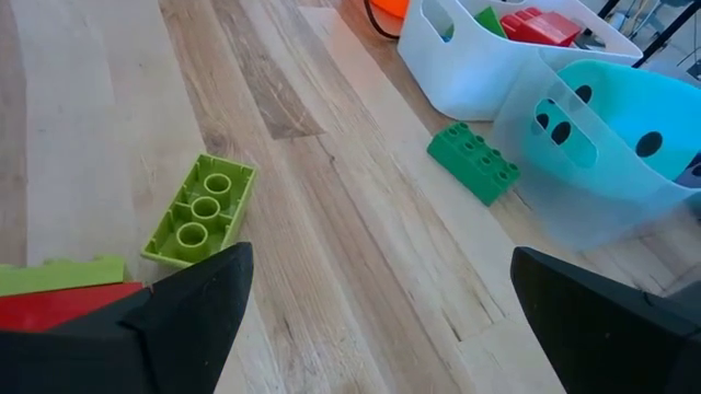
If the gripper moved sideways into the lime-green brick seen at 61,274, which side of the gripper, right or left, would trail behind the contact, as the camera sees it? Right
Imagine arms parked at each side of the frame. Which arm, left or right, would need to stretch less to reach the lime-green brick seen at 61,274? Left
Suppose a cable pulls the lime-green brick seen at 61,274 and the green brick seen at 475,163 toward the lens at the same speed. Does the lime-green brick seen at 61,274 arrive first? Yes
In a left-to-right mirrored copy of this picture, which half holds the green brick seen at 475,163: right or left? Left
If you moved straight from the lens to each object at the same pace, which trip, to the lime-green brick seen at 61,274 or the green brick seen at 475,163, would be slower? The green brick
If this photo were rotated 180 degrees, which would then sit nearer the top edge, the green brick seen at 475,163 or the lime-green brick seen at 61,274? The lime-green brick
